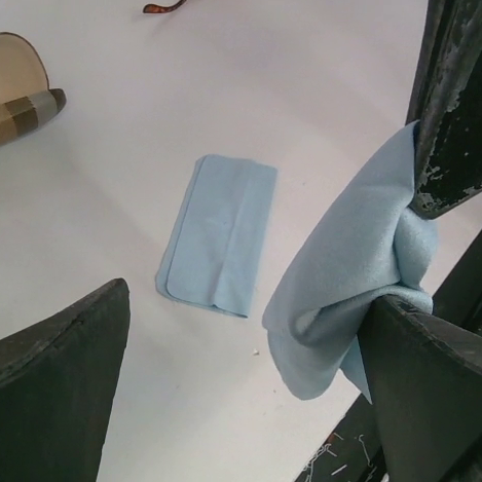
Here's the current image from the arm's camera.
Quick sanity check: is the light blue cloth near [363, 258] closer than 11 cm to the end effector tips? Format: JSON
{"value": true}
